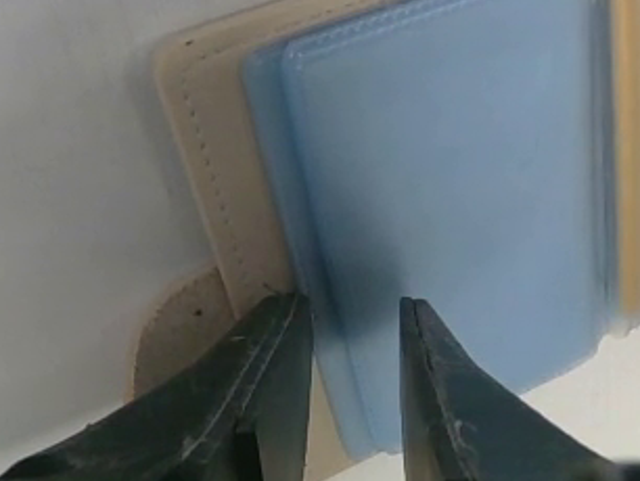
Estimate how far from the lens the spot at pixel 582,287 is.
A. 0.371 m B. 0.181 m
B. 0.181 m
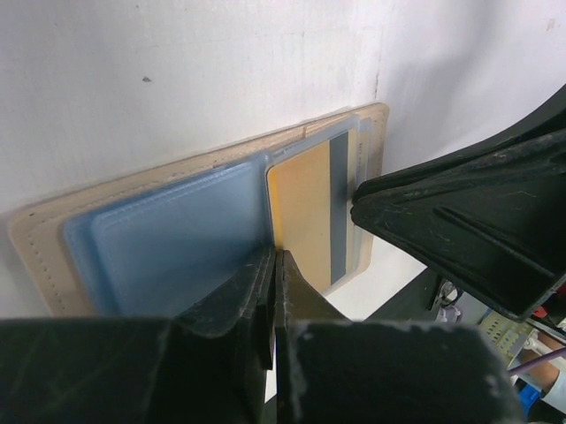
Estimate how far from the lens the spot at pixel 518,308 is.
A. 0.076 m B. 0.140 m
B. 0.140 m
